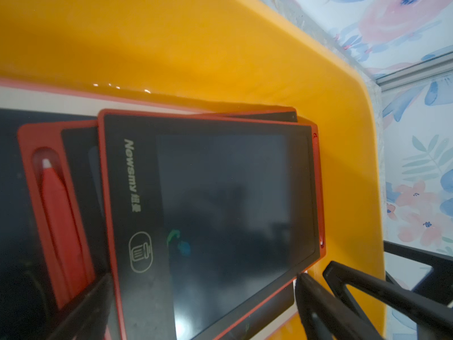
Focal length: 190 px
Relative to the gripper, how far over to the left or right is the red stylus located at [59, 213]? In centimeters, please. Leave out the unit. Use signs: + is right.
-6.6
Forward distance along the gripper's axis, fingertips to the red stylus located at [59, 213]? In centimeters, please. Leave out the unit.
0.6
